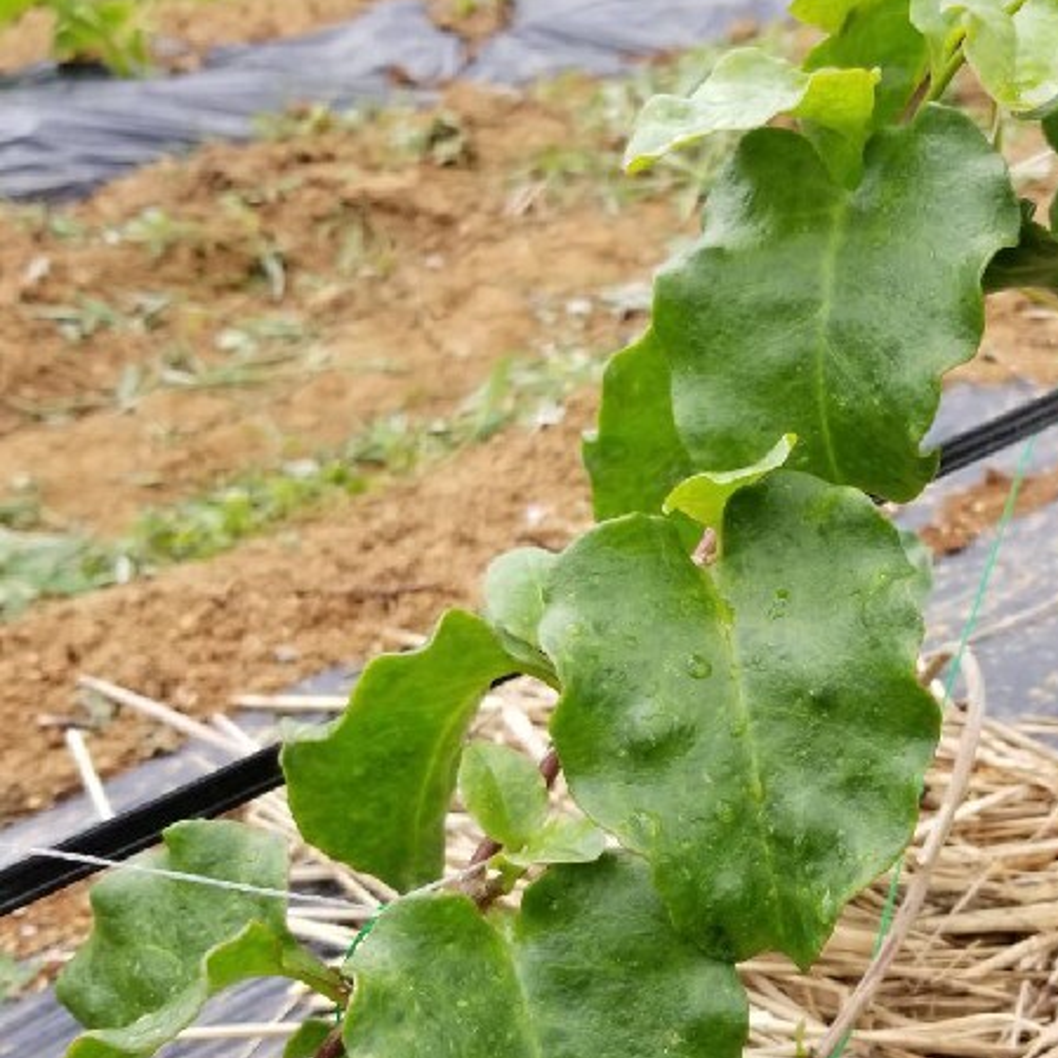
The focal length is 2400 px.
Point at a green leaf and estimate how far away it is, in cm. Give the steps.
Location: (745, 708)
Endpoints: (731, 500), (774, 948)
Size in pixels = sqrt((774 - 731)^2 + (948 - 500)^2) = 450 px
Real size ≈ 12.1 cm
Depth = focal length * real size / size in pixels = 2400 * 12.1 / 450 = 64.5 cm
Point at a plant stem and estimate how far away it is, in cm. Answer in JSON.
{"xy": [903, 913], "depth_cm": 87.3}
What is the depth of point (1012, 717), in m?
1.078
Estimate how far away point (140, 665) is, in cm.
118.5
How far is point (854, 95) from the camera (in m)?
0.666
